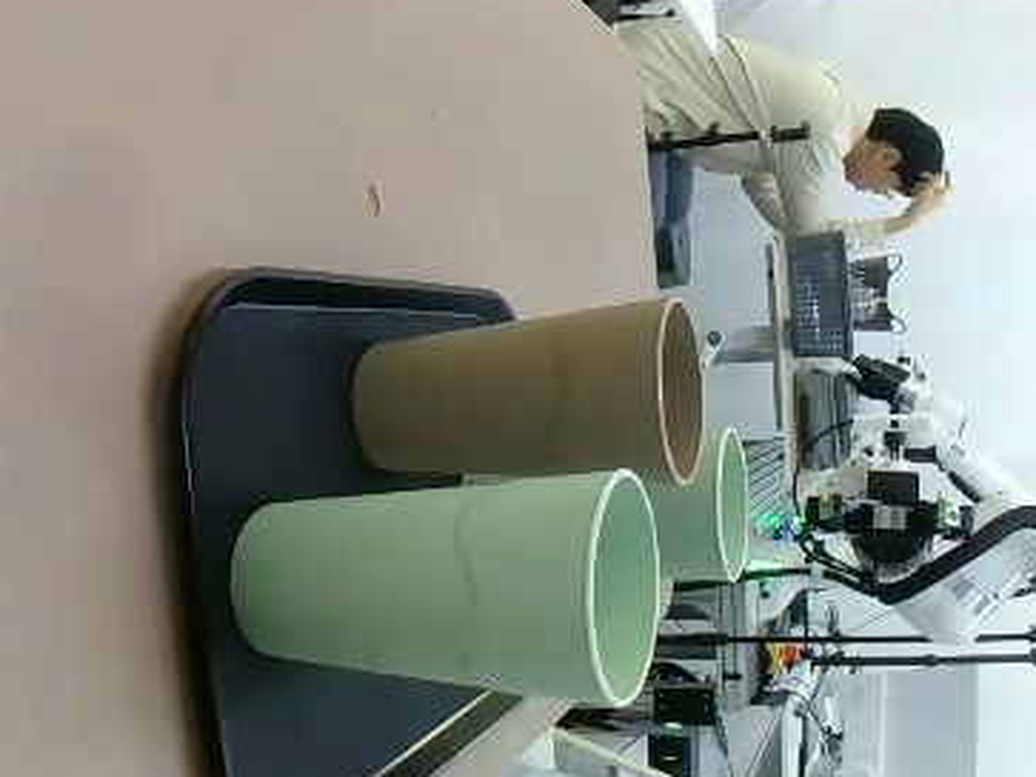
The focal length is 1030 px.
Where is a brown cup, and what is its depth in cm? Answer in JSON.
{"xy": [586, 389], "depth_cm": 43.8}
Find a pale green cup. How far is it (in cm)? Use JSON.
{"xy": [518, 584], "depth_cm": 35.2}
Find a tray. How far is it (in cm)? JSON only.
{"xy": [312, 747], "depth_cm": 44.9}
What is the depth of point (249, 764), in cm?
40.1
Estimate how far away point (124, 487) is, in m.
0.343
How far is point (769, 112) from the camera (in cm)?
223.8
